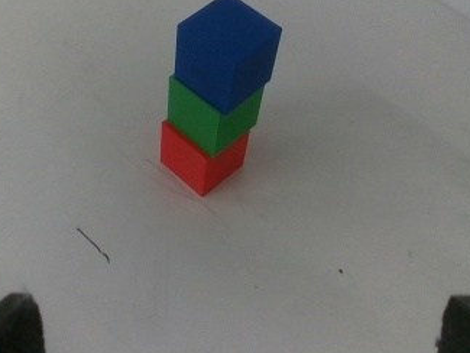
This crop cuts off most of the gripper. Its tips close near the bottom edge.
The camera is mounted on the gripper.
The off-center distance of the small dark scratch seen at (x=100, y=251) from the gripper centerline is 86 millimetres to the left.
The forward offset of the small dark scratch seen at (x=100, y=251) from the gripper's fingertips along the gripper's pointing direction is 330 millimetres.
